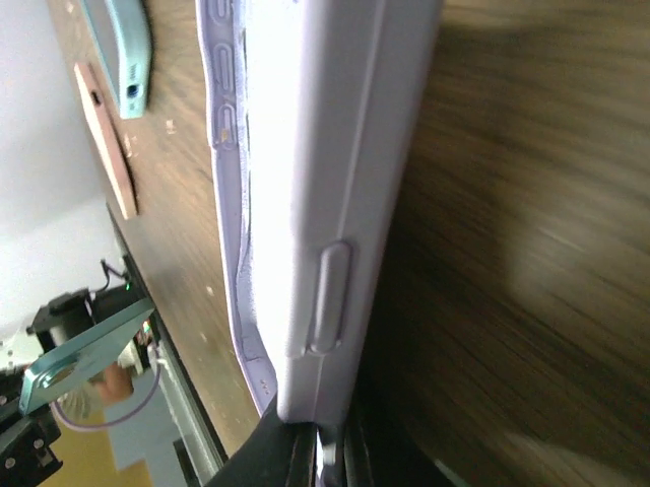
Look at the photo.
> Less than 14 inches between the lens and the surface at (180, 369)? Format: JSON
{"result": false}
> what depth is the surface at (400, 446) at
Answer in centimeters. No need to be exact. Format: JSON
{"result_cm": 6}
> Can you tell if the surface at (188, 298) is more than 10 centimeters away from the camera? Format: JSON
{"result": true}
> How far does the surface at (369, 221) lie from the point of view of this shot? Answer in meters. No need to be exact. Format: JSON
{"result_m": 0.05}
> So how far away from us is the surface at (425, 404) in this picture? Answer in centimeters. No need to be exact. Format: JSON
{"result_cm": 8}
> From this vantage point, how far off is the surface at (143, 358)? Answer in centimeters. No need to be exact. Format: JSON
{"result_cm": 159}
